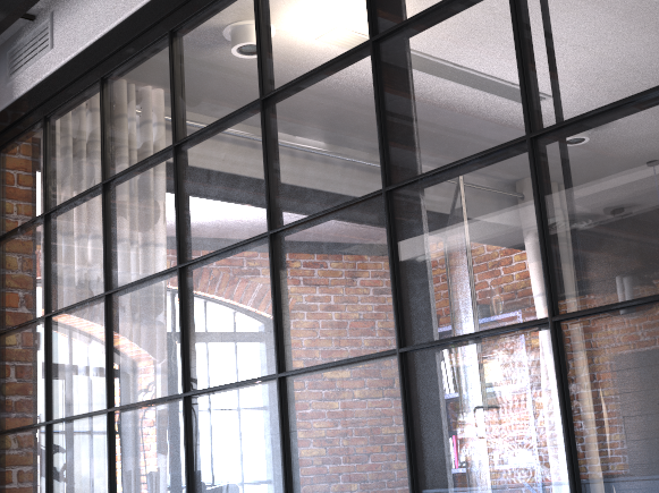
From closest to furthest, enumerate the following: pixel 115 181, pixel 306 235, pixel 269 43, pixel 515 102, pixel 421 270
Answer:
1. pixel 515 102
2. pixel 421 270
3. pixel 306 235
4. pixel 269 43
5. pixel 115 181

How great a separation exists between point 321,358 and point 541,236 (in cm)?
71

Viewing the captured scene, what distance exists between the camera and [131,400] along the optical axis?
122 inches

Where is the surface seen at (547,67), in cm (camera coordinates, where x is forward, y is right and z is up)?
(203, 44, 36)

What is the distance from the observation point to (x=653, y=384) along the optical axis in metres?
1.79

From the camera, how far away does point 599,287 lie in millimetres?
1890

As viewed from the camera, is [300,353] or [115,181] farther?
[115,181]

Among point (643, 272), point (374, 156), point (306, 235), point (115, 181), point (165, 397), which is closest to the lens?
point (643, 272)

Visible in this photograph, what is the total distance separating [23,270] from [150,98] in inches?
38.6

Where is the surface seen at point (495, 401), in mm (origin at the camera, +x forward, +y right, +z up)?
(2045, 337, -316)

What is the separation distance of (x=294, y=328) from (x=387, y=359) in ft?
1.12

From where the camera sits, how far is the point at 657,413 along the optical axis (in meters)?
1.78

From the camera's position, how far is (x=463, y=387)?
2111 millimetres

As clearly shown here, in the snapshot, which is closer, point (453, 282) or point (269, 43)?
point (453, 282)

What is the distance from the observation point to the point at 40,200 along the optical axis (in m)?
3.71

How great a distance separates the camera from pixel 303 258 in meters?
2.54

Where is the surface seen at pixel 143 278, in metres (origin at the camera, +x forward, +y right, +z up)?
(3.08, -0.57, -0.10)

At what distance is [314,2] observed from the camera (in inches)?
103

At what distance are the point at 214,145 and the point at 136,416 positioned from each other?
34.0 inches

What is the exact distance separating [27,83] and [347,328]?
202 cm

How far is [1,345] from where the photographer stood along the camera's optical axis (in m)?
3.83

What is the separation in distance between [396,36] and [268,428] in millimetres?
1034

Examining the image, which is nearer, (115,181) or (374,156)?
(374,156)
